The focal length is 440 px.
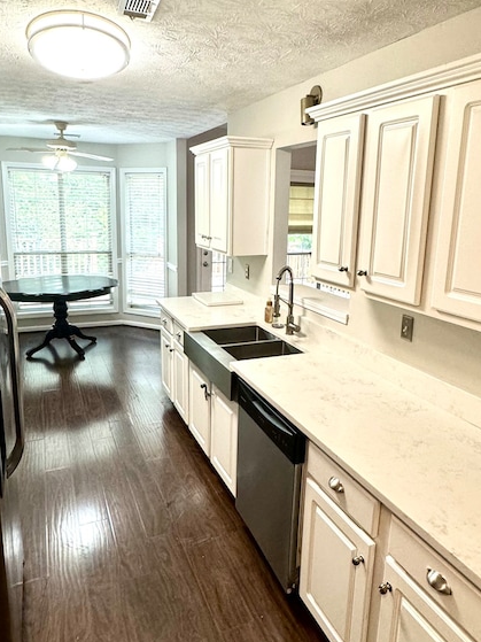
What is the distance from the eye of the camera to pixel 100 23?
188 centimetres

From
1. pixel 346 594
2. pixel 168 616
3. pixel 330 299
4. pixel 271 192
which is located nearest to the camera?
pixel 346 594

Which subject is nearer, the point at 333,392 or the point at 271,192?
the point at 333,392

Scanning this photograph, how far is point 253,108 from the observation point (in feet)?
11.2

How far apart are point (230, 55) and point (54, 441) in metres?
2.92

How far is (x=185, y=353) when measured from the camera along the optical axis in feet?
10.6

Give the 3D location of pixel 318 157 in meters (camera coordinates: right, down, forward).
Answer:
(0.40, -0.83, 2.19)

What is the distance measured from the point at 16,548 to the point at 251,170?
8.45 ft

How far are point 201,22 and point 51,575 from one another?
2678 millimetres

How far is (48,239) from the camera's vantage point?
6069mm

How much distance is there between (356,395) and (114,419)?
2.40m

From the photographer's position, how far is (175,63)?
2452mm

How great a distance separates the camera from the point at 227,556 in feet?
7.71

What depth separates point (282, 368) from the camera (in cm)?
237

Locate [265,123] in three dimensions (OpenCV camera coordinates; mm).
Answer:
(191, -1485, 3230)

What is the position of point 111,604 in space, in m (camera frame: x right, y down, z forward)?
(-0.58, 1.28, 2.06)

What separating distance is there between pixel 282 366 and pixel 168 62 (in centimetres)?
183

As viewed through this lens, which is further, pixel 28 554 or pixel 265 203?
pixel 265 203

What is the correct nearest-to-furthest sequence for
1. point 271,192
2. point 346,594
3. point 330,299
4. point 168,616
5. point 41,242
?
point 346,594
point 168,616
point 330,299
point 271,192
point 41,242

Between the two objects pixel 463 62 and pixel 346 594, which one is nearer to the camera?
pixel 463 62

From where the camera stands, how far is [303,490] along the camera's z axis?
1857 millimetres

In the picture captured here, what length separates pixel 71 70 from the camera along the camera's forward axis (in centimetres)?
212

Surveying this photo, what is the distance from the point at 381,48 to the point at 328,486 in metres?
2.04
